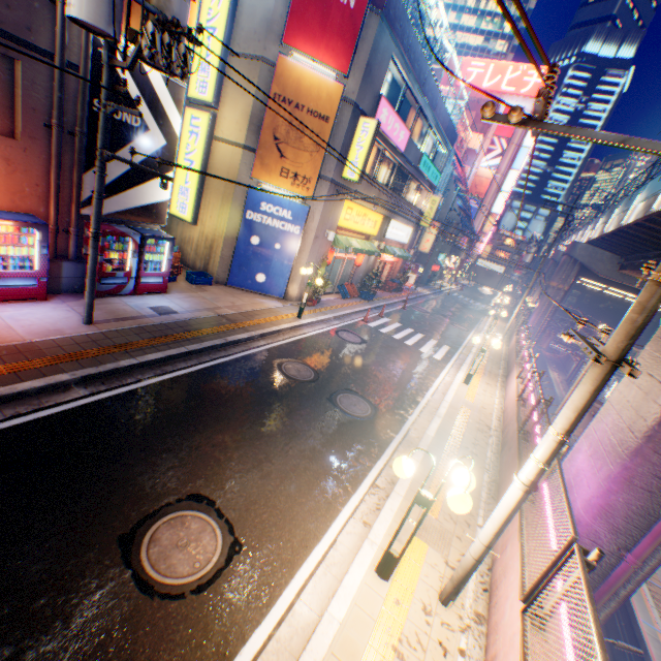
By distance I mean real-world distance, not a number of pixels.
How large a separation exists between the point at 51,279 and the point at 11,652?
29.0 ft

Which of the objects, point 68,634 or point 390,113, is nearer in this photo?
point 68,634

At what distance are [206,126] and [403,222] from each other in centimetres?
1503

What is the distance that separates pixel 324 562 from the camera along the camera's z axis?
506 centimetres

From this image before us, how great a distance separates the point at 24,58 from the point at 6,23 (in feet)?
1.87

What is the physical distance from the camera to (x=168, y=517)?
4.92m

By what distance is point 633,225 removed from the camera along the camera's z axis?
64.3 ft

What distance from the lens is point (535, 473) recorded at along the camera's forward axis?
399 cm

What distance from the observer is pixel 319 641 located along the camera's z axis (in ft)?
12.9

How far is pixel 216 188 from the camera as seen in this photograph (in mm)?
14086

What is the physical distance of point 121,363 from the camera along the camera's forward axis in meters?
7.55

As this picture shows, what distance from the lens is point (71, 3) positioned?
542 centimetres

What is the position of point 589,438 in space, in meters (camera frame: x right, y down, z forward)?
(6.80, 2.84, 8.69)

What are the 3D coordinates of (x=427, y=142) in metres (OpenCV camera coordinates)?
(6.72, -13.13, 23.02)

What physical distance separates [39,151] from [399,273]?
2470 centimetres

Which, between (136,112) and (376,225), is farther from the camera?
(376,225)

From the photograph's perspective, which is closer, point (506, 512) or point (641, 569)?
point (506, 512)

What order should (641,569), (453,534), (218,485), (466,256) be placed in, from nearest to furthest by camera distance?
(218,485)
(453,534)
(641,569)
(466,256)

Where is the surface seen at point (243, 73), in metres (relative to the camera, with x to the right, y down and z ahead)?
(-3.33, -9.78, 12.59)

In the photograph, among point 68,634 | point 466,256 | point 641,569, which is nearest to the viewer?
point 68,634

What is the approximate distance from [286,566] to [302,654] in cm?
112

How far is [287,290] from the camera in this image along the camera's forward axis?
15938mm

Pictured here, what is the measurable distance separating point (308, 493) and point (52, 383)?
5.31 meters
